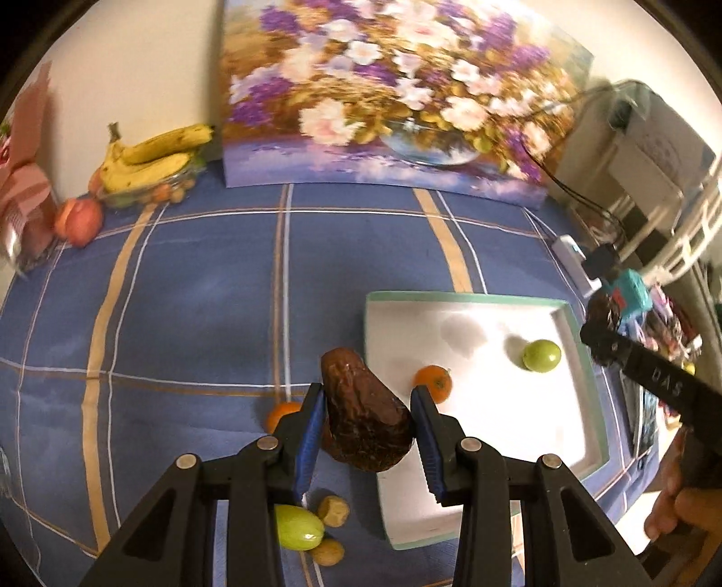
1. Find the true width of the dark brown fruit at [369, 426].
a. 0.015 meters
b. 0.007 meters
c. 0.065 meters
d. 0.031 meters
d. 0.031 meters
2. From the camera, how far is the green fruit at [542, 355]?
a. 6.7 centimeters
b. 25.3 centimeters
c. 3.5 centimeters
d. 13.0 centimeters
b. 25.3 centimeters
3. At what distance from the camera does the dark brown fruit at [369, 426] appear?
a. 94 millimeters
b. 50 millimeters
a. 94 millimeters
